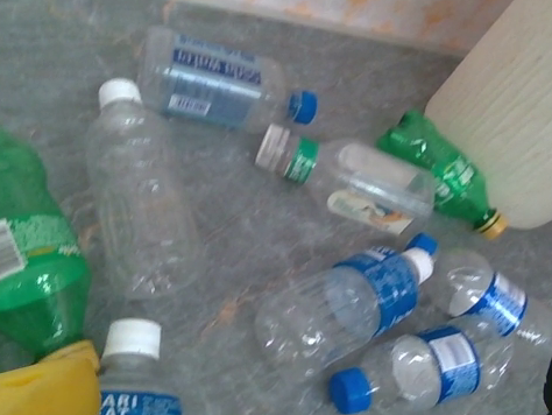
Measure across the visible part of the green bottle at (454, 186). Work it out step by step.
Actual span: about 15.7 cm
Edges: (397, 126), (499, 233)
Apparent span = sqrt((499 - 397)^2 + (233 - 126)^2) = 148 px
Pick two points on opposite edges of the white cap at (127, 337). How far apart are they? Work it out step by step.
Actual span: about 2.9 cm
Edges: (108, 337), (160, 338)
Apparent span = sqrt((160 - 108)^2 + (338 - 337)^2) = 52 px
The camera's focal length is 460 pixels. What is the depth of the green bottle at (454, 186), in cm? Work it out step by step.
Depth = focal length * actual span / apparent span = 460 * 15.7 / 148 = 48.8 cm
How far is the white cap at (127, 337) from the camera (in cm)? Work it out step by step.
Depth = focal length * actual span / apparent span = 460 * 2.9 / 52 = 25.7 cm
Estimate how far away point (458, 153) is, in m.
0.477
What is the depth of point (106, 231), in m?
0.291
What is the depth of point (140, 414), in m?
0.229
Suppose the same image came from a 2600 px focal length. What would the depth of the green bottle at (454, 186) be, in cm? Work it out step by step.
Depth = focal length * actual span / apparent span = 2600 * 15.7 / 148 = 275.8 cm
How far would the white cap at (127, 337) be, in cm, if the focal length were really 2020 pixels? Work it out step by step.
Depth = focal length * actual span / apparent span = 2020 * 2.9 / 52 = 112.7 cm
